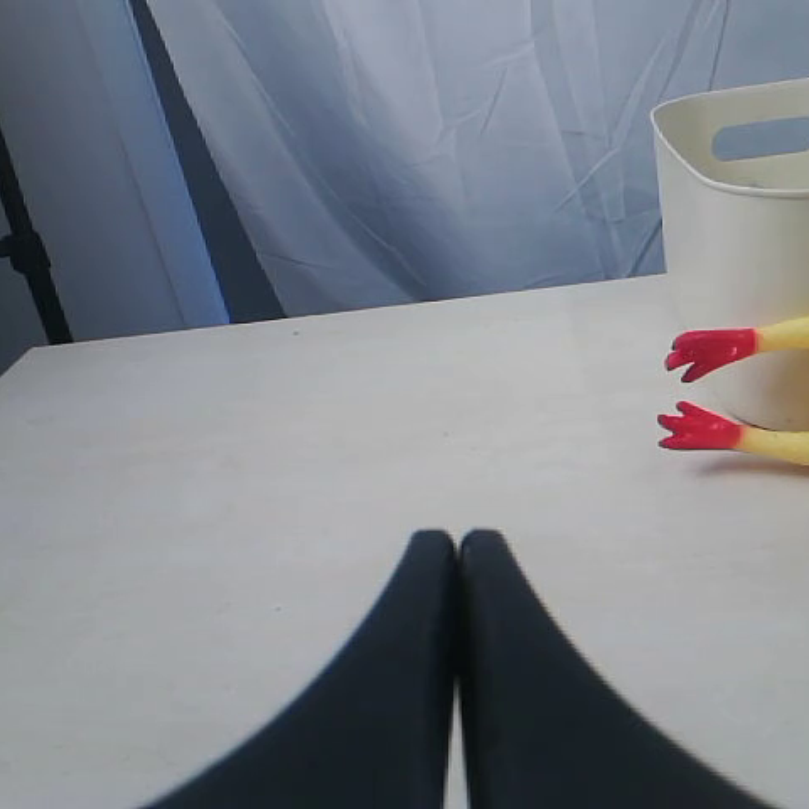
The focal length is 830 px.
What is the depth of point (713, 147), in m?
0.65
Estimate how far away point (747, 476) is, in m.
0.44
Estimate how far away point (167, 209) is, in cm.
102.7
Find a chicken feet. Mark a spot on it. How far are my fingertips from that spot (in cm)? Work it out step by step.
Where the fingertips would meet: pixel (462, 588), depth: about 12.0 cm
Chicken feet: pixel (707, 354), depth: about 41.2 cm
Forward = object depth - fingertip depth = 41.2 - 12.0 = 29.2 cm
Right of the fingertips: about 12.5 cm
Down from the fingertips: about -3.8 cm
Straight-line distance = sqrt(forward^2 + right^2 + down^2) = sqrt(29.2^2 + 12.5^2 + (-3.8)^2) = 32.0 cm
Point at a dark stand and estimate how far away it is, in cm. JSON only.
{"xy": [16, 253], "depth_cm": 79.4}
